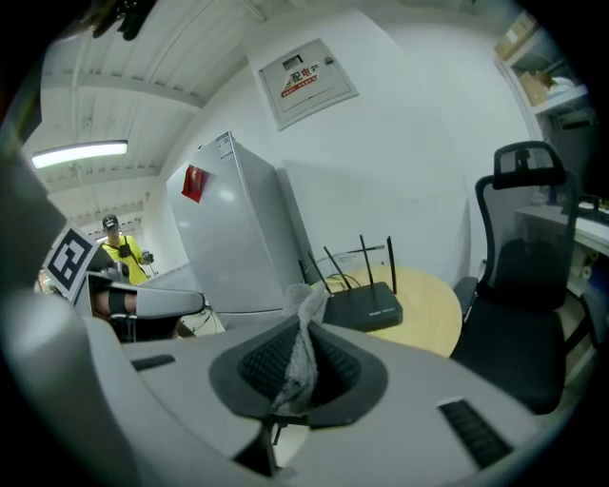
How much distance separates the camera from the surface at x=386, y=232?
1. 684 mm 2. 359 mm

1

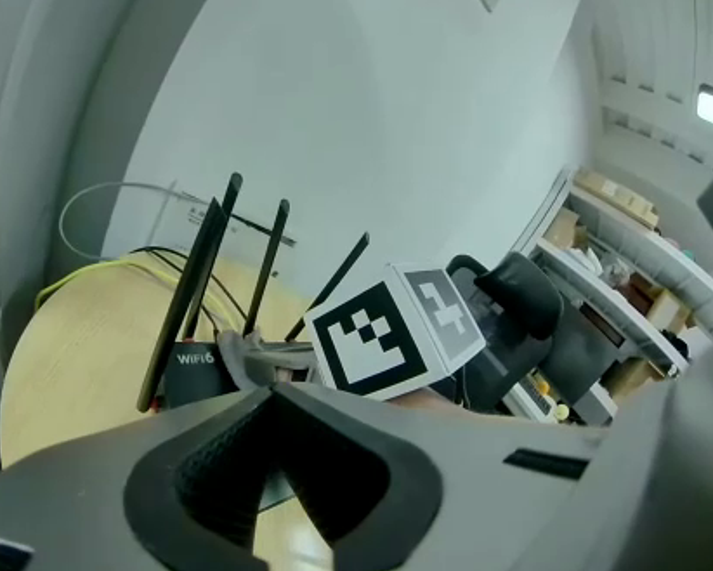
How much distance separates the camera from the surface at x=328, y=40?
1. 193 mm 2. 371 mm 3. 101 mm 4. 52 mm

2

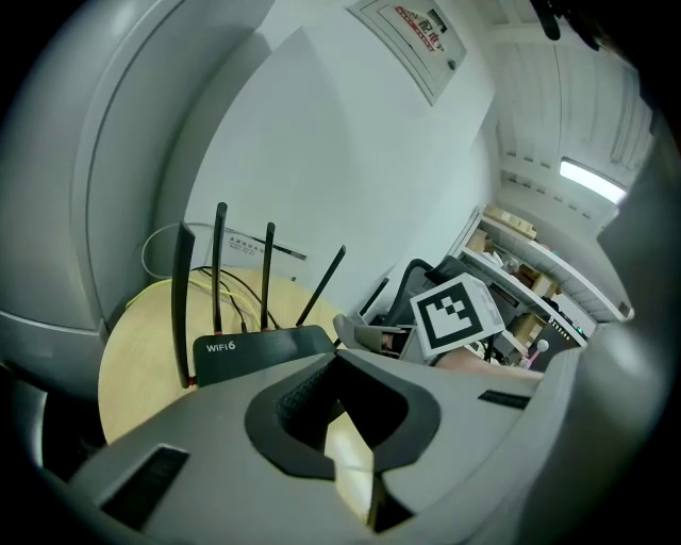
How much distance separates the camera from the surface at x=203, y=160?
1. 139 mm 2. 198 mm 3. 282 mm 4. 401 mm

3

